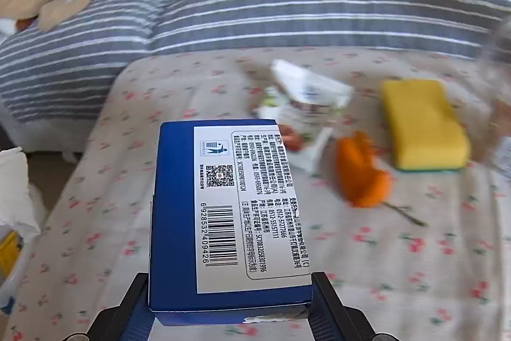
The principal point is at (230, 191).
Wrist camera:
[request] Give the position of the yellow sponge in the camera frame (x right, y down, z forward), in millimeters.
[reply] (153, -39, 197)
